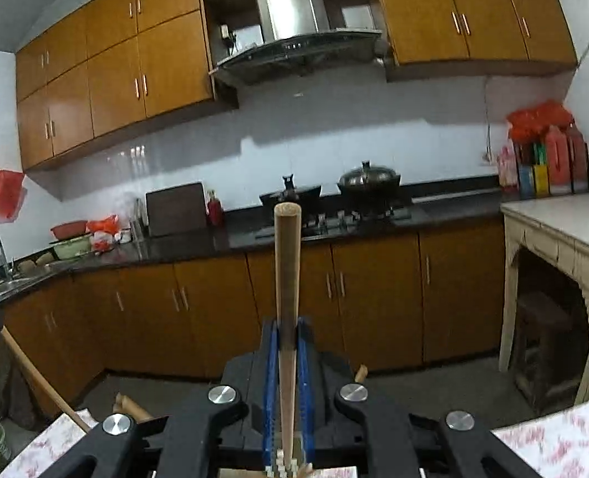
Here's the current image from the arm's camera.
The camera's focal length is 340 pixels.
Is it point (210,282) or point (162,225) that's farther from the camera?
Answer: point (162,225)
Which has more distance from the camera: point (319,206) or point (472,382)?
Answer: point (319,206)
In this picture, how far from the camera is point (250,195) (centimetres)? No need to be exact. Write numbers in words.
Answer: two hundred five centimetres
